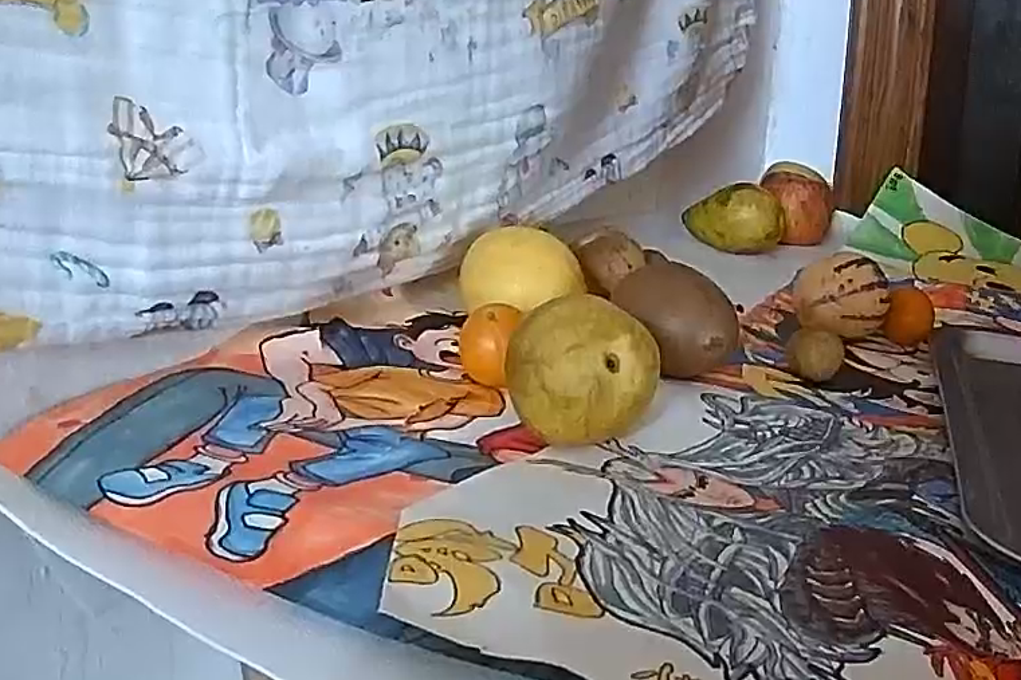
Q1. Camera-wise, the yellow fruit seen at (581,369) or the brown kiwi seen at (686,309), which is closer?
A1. The yellow fruit is closer.

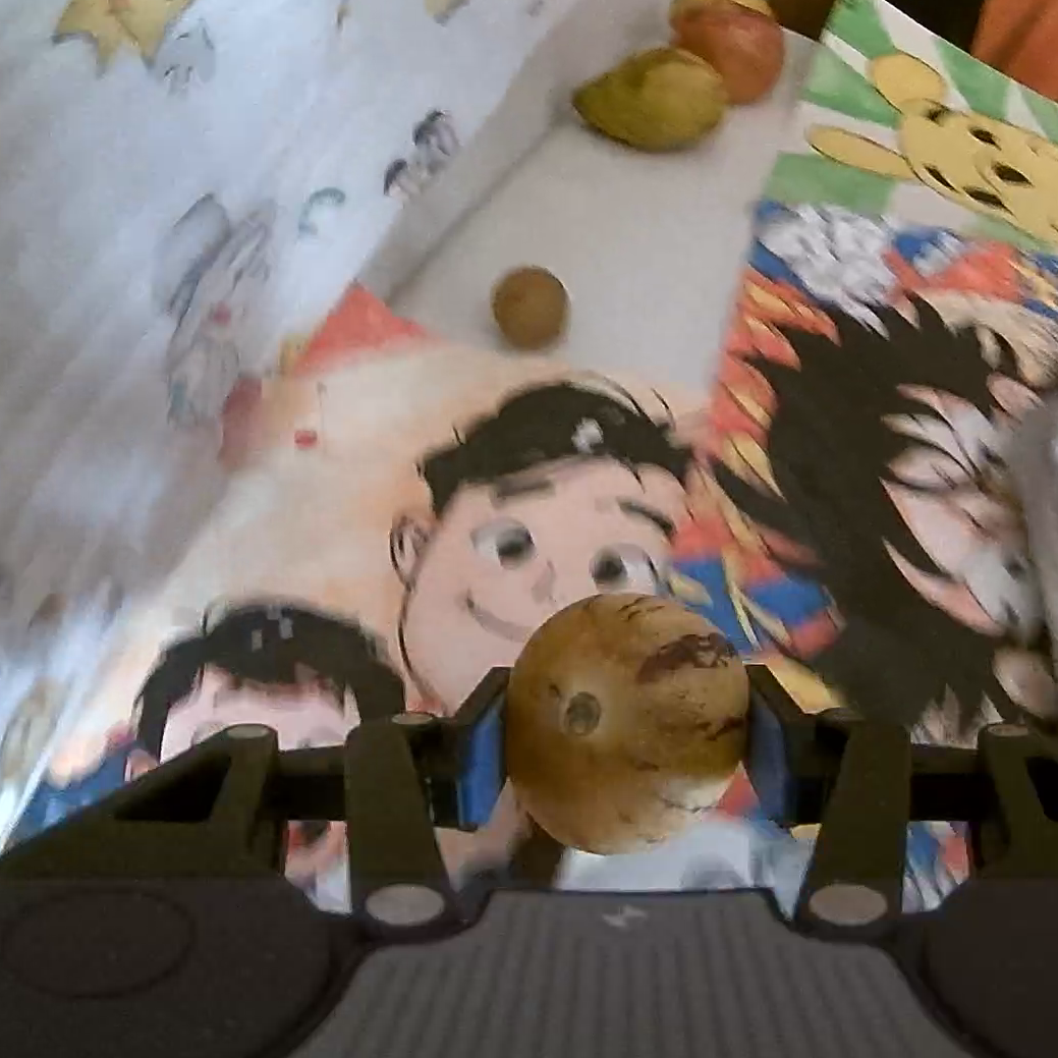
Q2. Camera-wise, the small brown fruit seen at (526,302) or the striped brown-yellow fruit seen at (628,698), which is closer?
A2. The striped brown-yellow fruit is closer.

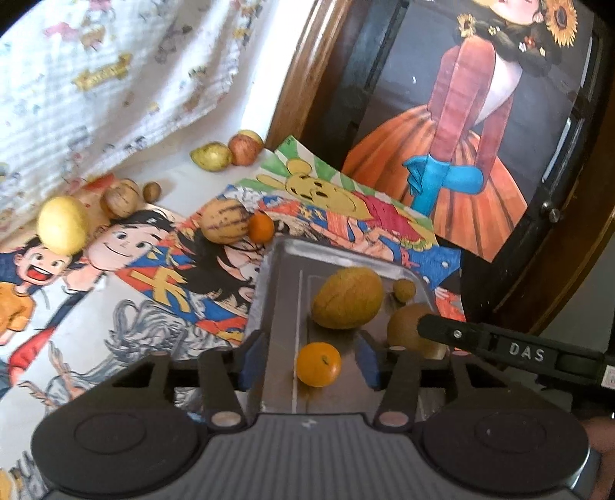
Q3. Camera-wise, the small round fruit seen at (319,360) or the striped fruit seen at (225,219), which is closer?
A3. The small round fruit is closer.

